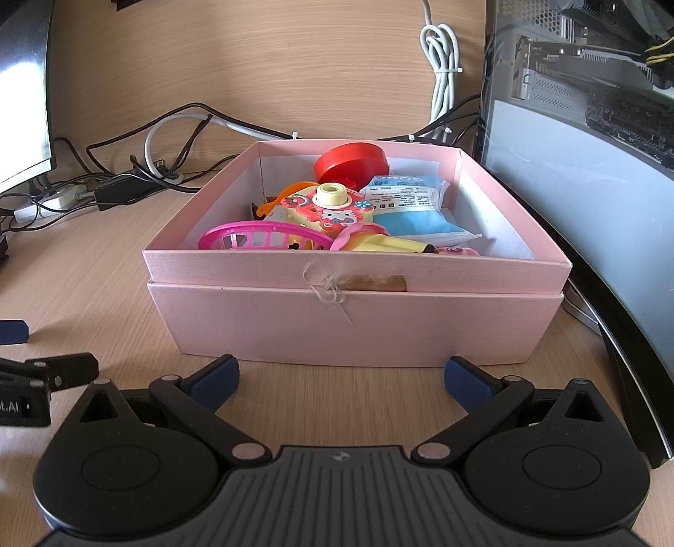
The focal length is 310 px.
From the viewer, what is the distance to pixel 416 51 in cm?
30.8

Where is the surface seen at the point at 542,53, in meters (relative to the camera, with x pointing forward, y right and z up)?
(0.169, 0.170, 0.194)

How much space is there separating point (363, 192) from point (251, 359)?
137 mm

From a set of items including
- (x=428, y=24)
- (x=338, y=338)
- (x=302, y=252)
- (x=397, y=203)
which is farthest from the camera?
(x=428, y=24)

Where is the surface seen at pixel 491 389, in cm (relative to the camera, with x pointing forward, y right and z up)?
(8.8, 4.8, -3.4)

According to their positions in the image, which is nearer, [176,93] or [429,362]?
[429,362]

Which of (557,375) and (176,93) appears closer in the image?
(557,375)

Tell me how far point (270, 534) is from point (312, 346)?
10.7 cm

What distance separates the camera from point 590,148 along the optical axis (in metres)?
0.15

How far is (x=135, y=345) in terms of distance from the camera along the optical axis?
15.8 cm

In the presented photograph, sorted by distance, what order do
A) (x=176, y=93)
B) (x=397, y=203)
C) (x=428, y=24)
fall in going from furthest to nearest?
(x=176, y=93), (x=428, y=24), (x=397, y=203)

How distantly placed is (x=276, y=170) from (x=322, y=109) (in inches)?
5.90

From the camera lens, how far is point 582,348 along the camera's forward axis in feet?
0.50

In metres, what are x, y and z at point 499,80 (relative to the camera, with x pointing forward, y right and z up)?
(0.246, 0.165, 0.210)

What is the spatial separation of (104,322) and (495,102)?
1.345ft

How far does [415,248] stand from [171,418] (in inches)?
4.72

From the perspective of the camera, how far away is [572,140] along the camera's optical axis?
16.5 cm

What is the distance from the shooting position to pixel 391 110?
1.176 ft

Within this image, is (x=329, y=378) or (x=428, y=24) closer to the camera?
(x=329, y=378)

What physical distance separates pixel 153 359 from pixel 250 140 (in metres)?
0.32

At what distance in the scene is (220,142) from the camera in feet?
1.23

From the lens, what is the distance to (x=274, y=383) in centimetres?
14.4

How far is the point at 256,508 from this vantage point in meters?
0.04
